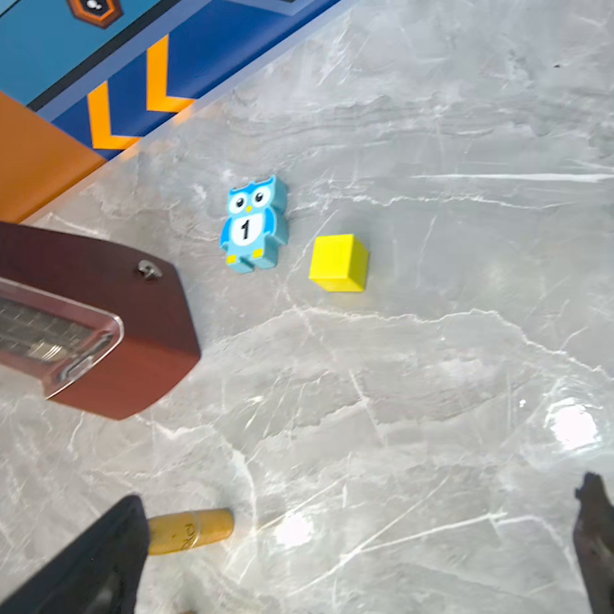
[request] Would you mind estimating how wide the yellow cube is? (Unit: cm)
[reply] 3.8
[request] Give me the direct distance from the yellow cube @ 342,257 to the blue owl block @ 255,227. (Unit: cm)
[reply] 9.2
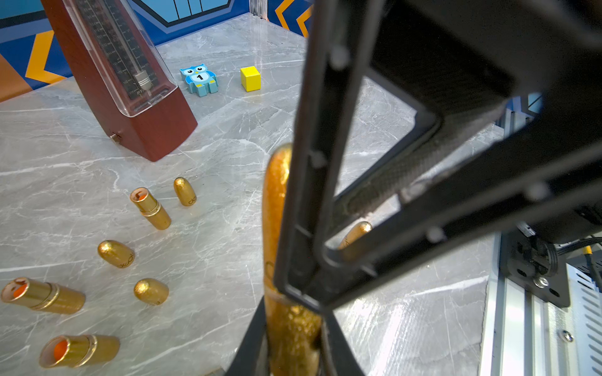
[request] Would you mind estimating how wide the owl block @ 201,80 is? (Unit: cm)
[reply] 5.2
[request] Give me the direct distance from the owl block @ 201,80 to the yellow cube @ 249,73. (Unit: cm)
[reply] 8.8
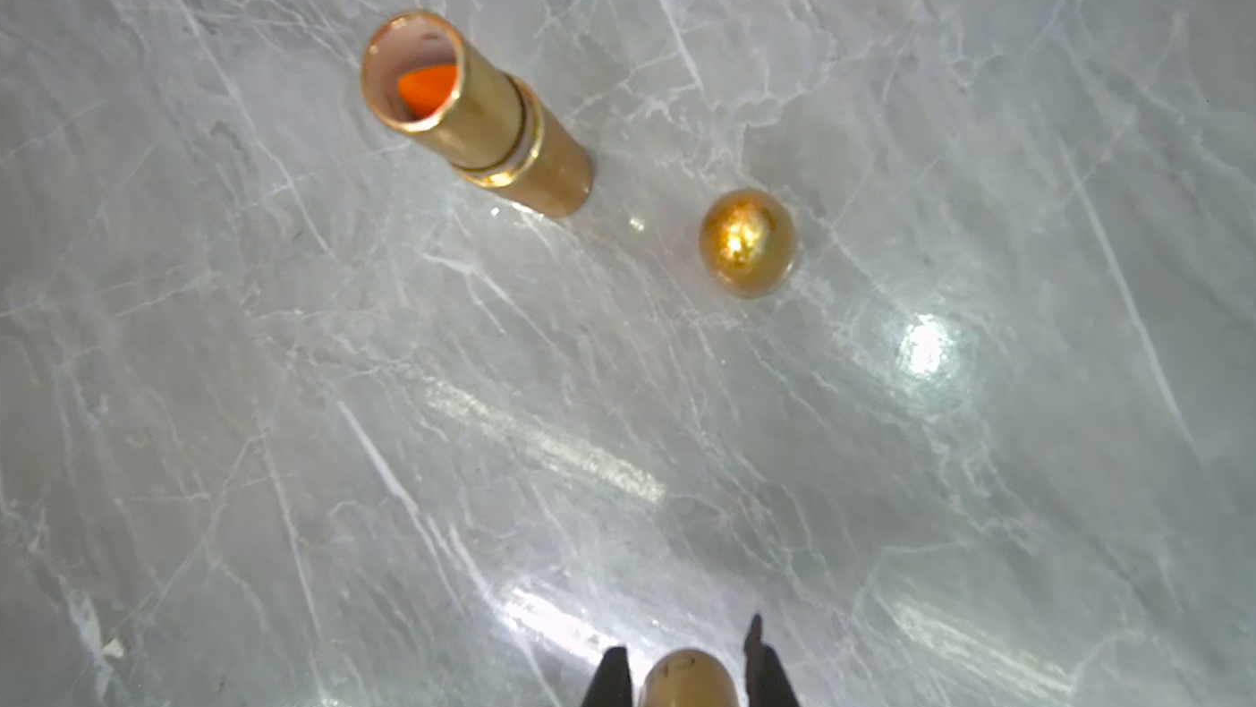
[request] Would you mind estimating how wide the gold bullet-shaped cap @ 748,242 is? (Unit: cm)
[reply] 1.8
